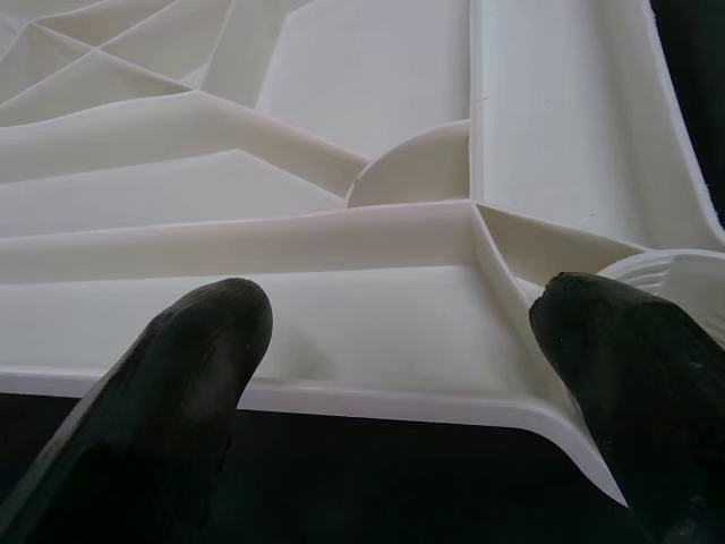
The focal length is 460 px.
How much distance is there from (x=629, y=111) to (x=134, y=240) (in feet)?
0.57

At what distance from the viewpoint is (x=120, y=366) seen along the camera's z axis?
0.07 metres

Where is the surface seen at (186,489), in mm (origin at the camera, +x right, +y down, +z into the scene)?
(-26, 32, 65)

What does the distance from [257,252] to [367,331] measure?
0.05 meters

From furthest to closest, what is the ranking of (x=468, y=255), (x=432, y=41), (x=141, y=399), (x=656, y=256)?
(x=432, y=41)
(x=468, y=255)
(x=656, y=256)
(x=141, y=399)

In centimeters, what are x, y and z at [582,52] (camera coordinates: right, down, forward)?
(7.8, -7.8, 16.9)

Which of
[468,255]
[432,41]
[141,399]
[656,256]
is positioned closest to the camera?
[141,399]

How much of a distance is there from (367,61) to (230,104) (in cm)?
6.4

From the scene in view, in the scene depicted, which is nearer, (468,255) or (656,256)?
(656,256)

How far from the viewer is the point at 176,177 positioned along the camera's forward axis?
191mm

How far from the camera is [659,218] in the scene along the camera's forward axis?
13.1cm

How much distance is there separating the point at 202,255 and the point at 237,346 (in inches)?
3.11

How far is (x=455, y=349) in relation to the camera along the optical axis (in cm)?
12.6

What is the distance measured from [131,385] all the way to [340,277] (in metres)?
0.09

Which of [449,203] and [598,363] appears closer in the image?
[598,363]

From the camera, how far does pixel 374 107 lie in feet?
0.60

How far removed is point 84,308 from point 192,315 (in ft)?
0.35

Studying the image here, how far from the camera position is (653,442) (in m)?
0.07

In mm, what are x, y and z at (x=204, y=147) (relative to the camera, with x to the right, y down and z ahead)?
(-69, -50, 192)

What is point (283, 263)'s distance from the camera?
15.1 centimetres

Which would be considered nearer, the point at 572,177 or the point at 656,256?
the point at 656,256

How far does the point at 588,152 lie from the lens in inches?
5.81

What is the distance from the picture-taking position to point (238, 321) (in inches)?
3.37
